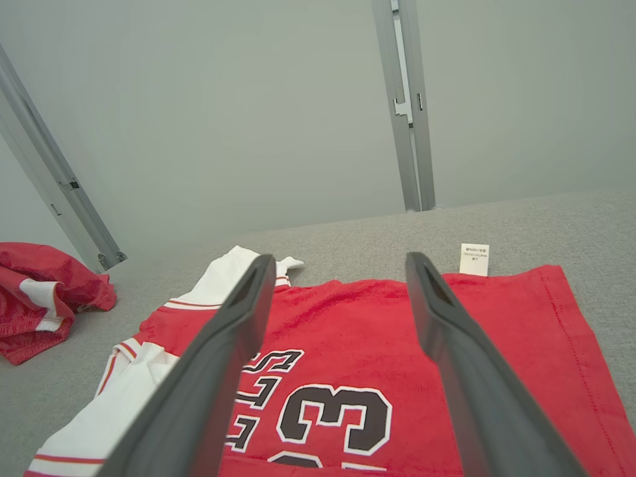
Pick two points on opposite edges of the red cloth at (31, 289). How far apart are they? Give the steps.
True span ≈ 14.5 cm
Opposite edges: (7, 242), (58, 342)
Span in the image = √((58 − 7)² + (342 − 242)²) = 112 px
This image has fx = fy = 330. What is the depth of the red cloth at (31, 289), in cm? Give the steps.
Distance = focal length × true span ÷ span in the image = 330 × 14.5 ÷ 112 = 42.7 cm
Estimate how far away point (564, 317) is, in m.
0.25
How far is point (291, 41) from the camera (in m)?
0.69
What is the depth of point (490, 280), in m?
0.30
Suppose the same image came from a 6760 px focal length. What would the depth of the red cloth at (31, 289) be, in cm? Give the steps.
Distance = focal length × true span ÷ span in the image = 6760 × 14.5 ÷ 112 = 875.2 cm
